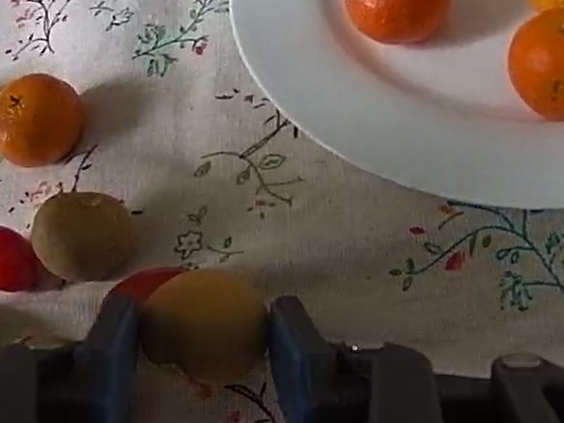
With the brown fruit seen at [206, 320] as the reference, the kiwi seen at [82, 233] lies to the left in the picture.
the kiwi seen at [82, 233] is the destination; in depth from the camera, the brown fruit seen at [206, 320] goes farther
